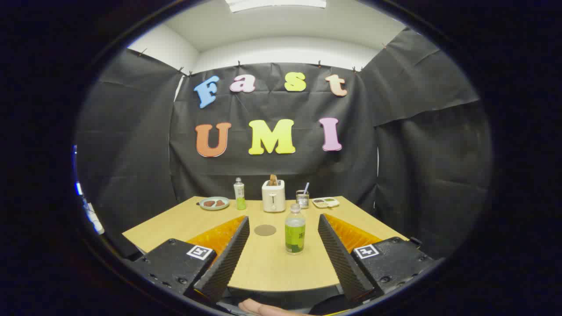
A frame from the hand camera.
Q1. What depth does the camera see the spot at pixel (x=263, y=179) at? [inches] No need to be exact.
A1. 39

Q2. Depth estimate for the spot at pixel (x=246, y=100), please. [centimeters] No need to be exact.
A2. 102

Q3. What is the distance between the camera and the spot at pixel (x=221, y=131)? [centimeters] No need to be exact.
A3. 100

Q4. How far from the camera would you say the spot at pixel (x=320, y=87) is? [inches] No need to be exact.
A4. 41

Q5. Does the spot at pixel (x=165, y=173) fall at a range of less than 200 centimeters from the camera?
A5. Yes.

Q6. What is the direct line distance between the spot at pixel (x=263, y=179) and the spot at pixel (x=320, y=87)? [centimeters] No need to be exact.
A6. 99

